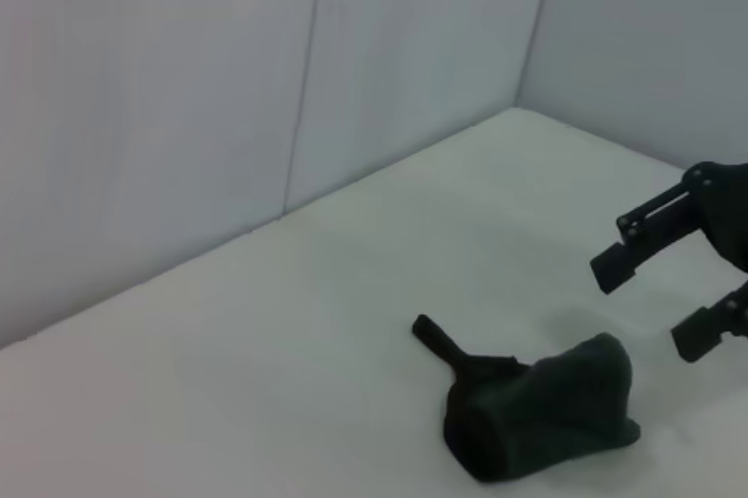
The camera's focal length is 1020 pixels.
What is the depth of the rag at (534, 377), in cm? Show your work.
Physical size: about 10.1 cm
Opposite edges: (447, 403), (625, 352)
Size in the image = sqrt((625 - 447)^2 + (403 - 352)^2) = 185 px
Depth = focal length * physical size / size in the image = 1020 * 10.1 / 185 = 55.7 cm
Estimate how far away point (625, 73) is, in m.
0.939
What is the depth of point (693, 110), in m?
0.923
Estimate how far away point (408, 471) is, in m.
0.497
